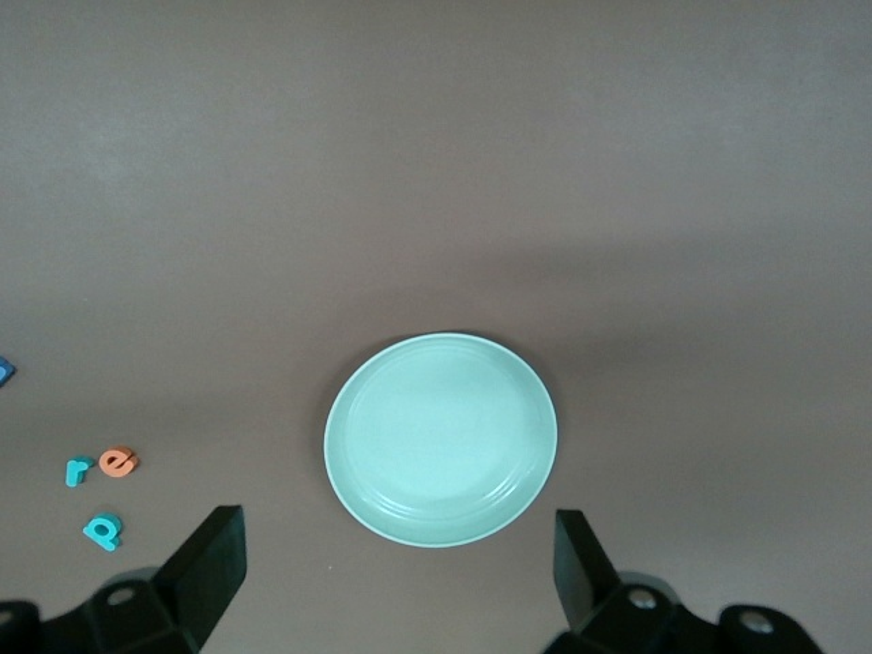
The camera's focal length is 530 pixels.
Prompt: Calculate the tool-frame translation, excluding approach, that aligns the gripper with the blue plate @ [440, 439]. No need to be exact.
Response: Move 0.01 m to the right and 0.07 m down.

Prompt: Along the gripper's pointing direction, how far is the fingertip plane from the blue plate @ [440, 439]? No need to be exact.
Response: Still 0.30 m.

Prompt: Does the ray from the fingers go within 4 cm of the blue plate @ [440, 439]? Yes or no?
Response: No.

